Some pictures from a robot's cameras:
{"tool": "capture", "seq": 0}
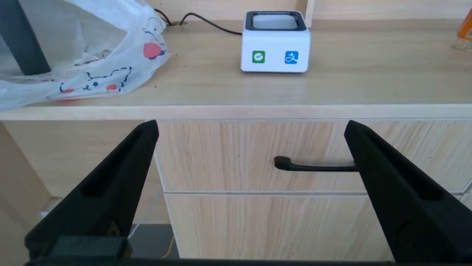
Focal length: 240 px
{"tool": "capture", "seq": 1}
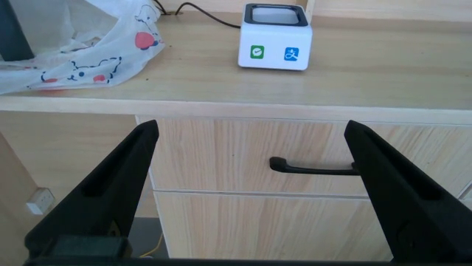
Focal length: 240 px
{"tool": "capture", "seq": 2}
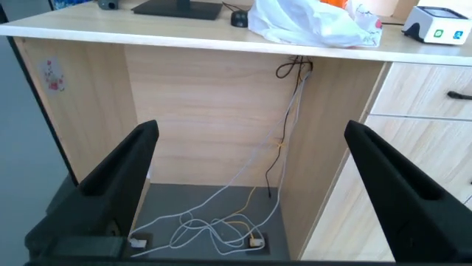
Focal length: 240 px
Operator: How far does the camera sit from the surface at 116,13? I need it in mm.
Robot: 609 mm.
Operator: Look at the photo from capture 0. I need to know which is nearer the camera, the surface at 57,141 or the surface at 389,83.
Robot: The surface at 389,83.
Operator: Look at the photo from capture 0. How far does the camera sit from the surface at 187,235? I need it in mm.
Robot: 414 mm.
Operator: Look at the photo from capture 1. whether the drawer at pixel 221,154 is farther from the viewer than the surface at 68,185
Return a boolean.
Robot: False
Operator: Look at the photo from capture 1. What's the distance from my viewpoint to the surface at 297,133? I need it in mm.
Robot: 261 mm.
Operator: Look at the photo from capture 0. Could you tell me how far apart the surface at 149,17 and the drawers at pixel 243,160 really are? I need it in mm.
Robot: 255 mm.
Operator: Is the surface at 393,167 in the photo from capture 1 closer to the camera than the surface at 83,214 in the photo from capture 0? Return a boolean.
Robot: False
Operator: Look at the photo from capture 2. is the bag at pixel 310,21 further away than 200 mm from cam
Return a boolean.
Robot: True
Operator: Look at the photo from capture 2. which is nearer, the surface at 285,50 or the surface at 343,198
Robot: The surface at 285,50.
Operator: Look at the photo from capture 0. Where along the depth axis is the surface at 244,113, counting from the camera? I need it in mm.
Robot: 258 mm.
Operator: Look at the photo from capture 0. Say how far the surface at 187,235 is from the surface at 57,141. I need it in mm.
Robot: 751 mm.
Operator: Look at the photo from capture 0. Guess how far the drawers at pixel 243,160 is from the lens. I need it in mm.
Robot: 303 mm.
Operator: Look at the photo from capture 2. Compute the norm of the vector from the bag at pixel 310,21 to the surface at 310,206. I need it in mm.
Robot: 676 mm.
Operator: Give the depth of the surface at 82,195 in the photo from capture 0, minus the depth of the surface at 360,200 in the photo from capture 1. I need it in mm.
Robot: -260 mm.
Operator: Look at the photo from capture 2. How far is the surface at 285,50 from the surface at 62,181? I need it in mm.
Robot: 1493 mm.
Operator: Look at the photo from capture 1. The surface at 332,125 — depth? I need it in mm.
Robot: 253 mm.
